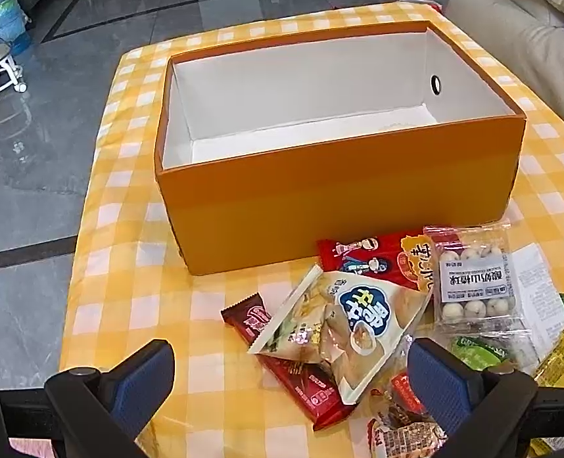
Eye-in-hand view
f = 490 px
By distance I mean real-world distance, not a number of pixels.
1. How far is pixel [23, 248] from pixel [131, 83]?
roughly 604 mm
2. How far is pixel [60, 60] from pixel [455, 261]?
roughly 2109 mm
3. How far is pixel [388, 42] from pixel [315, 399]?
roughly 390 mm
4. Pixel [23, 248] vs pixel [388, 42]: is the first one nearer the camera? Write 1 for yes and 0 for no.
0
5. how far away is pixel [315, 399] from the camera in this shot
roughly 312 mm
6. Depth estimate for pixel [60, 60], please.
roughly 1955 mm
